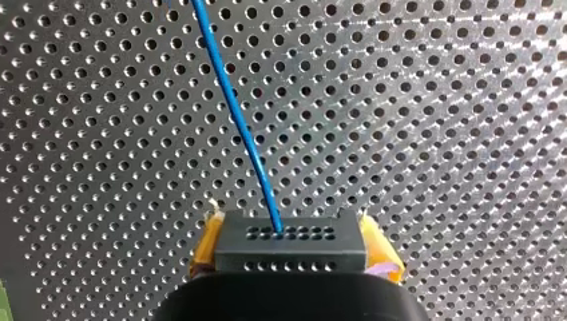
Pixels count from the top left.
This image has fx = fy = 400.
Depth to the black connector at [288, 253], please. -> 4.1 in
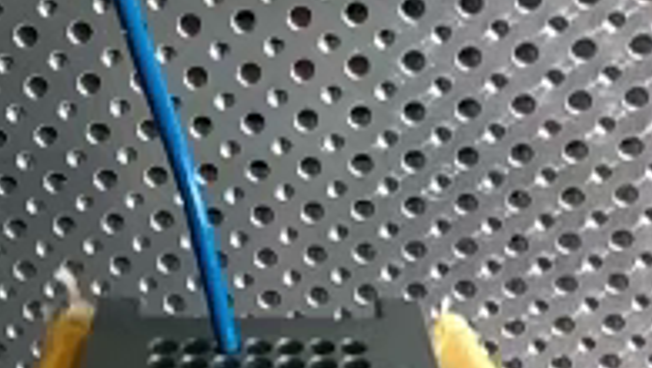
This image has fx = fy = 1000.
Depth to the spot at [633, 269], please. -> 16.4 in
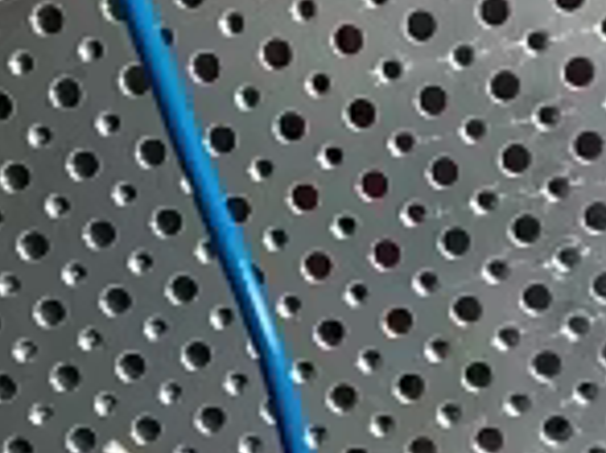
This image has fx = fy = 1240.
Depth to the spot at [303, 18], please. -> 13.8 in
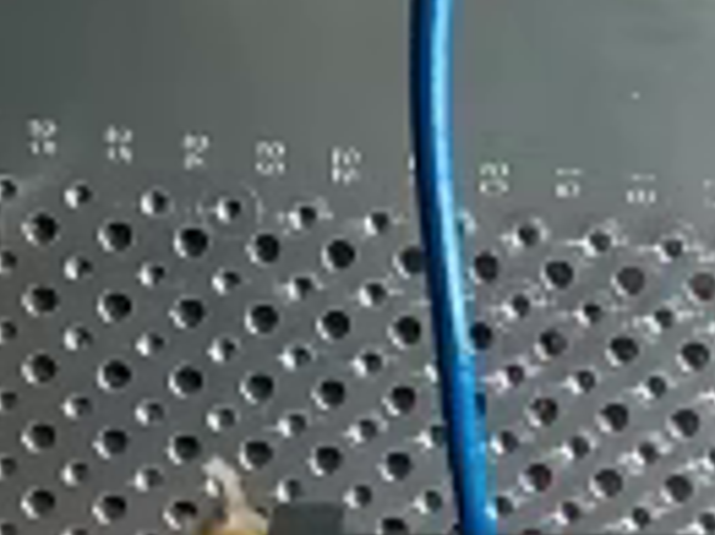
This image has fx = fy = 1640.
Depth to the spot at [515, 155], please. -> 17.2 in
